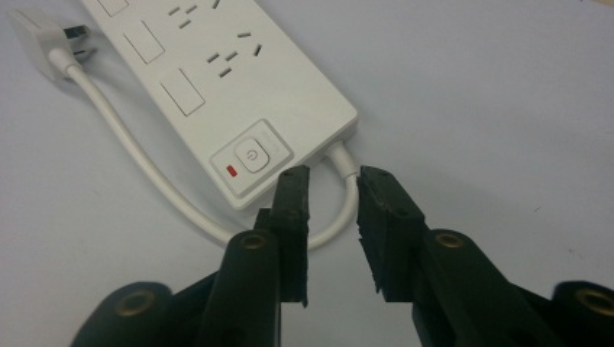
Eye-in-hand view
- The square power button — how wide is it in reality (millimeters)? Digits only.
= 13
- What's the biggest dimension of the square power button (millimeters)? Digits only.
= 19
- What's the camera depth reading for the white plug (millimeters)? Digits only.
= 183
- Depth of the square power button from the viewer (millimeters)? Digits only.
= 167
